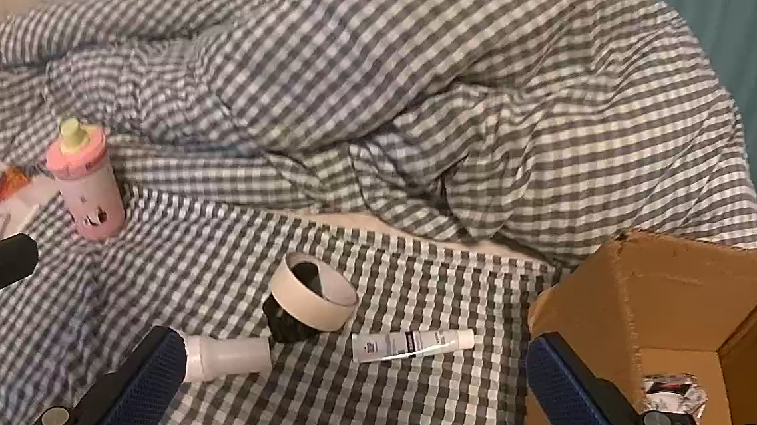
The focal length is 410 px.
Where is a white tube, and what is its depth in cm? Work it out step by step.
Pixel: (412, 343)
Edge pixels: (352, 349), (475, 342)
Apparent size = √((475 − 352)² + (349 − 342)²) = 123 px
Real size ≈ 11.7 cm
Distance from the camera = focal length × real size ÷ apparent size = 410 × 11.7 ÷ 123 = 39.0 cm
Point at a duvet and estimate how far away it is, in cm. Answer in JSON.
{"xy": [358, 66], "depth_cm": 40.0}
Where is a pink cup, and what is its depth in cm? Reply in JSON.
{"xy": [84, 185], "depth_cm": 42.3}
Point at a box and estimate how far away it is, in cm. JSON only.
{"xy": [692, 318], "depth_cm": 30.6}
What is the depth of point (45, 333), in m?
0.348
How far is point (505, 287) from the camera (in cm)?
43.0
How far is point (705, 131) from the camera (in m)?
0.365
